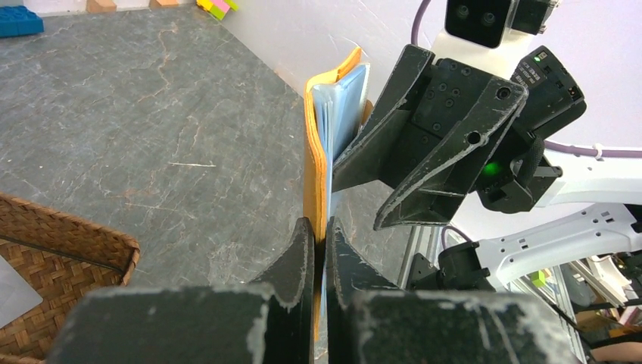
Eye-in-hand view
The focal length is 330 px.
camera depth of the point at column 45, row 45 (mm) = 453
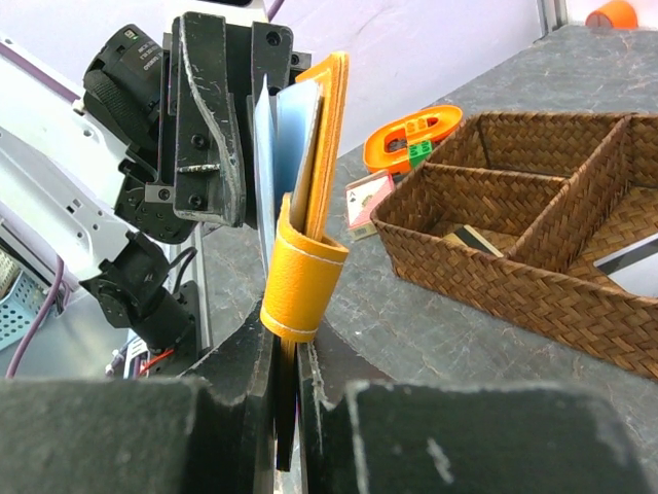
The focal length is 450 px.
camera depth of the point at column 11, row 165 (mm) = 384
